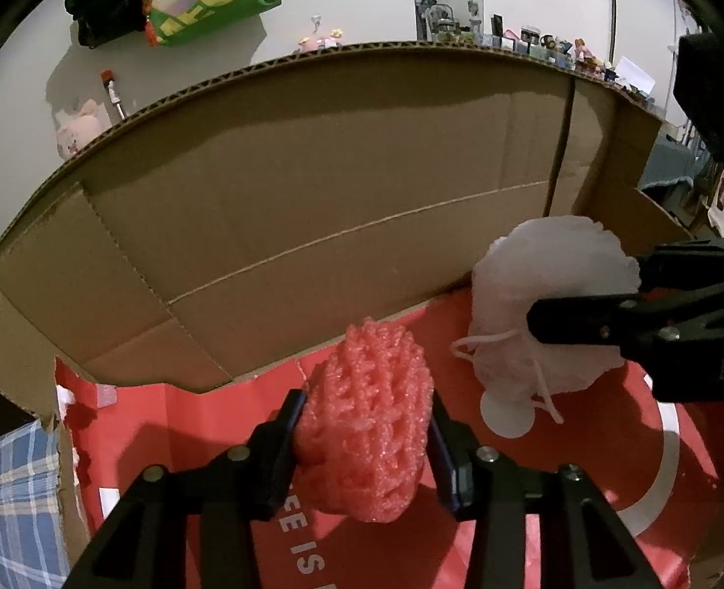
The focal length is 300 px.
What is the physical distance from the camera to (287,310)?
0.452 feet

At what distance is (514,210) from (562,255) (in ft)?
0.190

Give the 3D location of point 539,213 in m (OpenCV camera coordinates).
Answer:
(0.110, -0.053, 0.160)

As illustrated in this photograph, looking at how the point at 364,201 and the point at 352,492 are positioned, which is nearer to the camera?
the point at 352,492

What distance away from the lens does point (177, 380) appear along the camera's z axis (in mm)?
134

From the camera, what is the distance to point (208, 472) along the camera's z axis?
6.2cm

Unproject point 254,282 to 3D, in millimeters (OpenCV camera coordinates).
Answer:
(-44, -5, 119)

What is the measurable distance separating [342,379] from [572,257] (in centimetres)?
10.2

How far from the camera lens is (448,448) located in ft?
0.249

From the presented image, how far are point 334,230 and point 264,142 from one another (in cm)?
4.6

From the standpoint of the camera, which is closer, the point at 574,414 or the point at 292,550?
the point at 292,550

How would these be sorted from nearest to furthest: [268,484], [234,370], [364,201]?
[268,484]
[364,201]
[234,370]

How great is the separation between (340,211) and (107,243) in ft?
0.290

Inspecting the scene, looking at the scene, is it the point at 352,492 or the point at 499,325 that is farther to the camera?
the point at 499,325

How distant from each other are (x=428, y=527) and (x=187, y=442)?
0.397 feet

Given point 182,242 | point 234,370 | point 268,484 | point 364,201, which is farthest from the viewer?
point 234,370

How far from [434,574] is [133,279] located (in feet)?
0.561

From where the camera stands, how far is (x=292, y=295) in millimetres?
133

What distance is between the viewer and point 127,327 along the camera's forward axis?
0.100 meters

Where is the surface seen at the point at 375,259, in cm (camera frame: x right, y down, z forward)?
(0.6, -1.6, 13.9)

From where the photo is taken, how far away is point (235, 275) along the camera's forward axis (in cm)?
11.2

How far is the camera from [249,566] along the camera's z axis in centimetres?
3.6

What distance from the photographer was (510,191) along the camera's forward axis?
0.454ft
